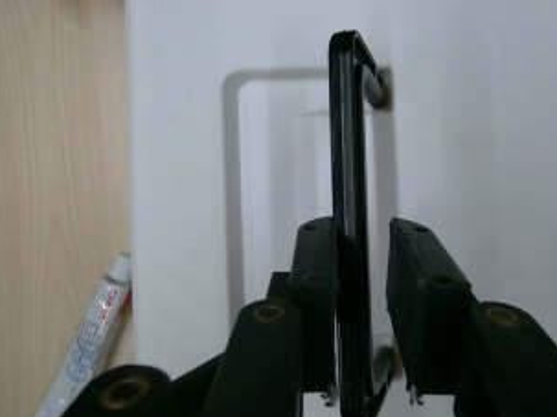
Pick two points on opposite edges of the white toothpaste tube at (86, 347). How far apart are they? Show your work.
Real size ≈ 2.3 cm
Edge pixels: (73, 340), (106, 357)
Size in pixels = √((106 - 73)² + (357 - 340)²) = 37 px
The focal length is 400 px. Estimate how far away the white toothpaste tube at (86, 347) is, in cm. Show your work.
Depth = focal length · real size / size in pixels = 400 · 2.3 / 37 = 24.9 cm
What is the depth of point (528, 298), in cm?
12.4
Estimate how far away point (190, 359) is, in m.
0.132
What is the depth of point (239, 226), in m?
0.137
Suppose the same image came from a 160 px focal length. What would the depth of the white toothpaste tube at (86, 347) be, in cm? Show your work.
Depth = focal length · real size / size in pixels = 160 · 2.3 / 37 = 9.9 cm
